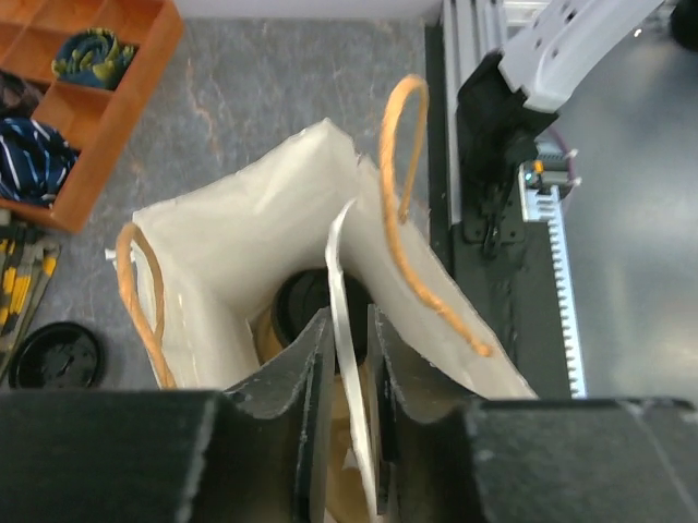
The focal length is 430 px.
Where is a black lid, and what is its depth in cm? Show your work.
Pixel: (61, 354)
Edge pixels: (13, 355), (104, 355)
Size in the image = 104 − 13 = 91 px
Physical size ≈ 9.2 cm
Distance = focal length × physical size / size in the image = 430 × 9.2 / 91 = 43.5 cm
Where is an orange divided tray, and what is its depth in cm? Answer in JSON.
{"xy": [154, 21], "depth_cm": 56.1}
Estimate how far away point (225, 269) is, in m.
0.286
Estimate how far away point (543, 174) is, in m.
0.520
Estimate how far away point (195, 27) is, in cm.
62.6
